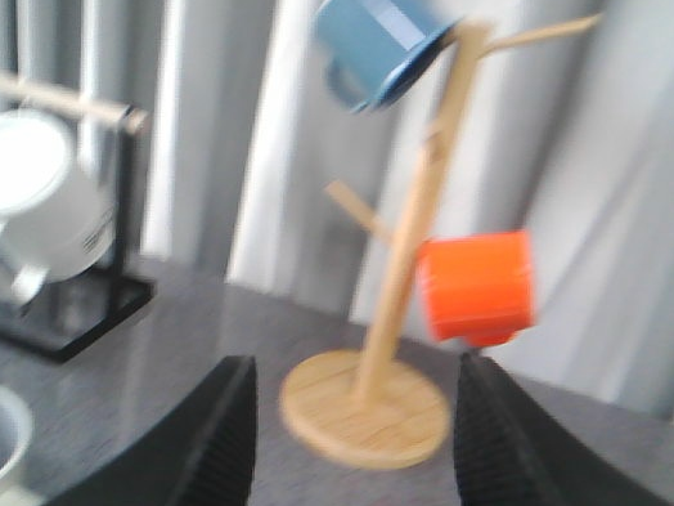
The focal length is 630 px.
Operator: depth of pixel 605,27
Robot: 19.4 in.
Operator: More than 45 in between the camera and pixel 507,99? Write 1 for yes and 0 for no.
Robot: 0
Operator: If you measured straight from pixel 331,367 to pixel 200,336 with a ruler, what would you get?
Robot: 4.7 in.
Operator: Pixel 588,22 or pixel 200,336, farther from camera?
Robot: Pixel 200,336.
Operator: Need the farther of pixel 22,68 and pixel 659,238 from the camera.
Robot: Pixel 22,68.
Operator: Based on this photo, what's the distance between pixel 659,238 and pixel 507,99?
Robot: 6.8 in.
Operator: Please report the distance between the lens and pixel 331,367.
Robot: 20.7 in.
